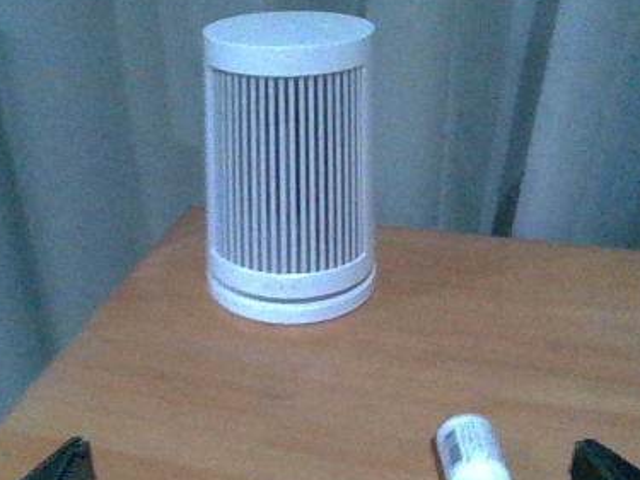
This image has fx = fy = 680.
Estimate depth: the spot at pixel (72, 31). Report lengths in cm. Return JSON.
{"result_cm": 65.4}
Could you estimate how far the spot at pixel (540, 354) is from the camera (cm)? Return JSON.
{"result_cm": 44.2}
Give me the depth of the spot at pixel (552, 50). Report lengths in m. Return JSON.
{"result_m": 0.545}
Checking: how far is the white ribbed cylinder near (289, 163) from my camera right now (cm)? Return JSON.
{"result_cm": 42.6}
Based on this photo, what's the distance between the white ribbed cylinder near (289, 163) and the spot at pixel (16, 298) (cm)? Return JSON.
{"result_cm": 56.0}
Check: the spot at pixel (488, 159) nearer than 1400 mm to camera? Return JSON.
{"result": true}
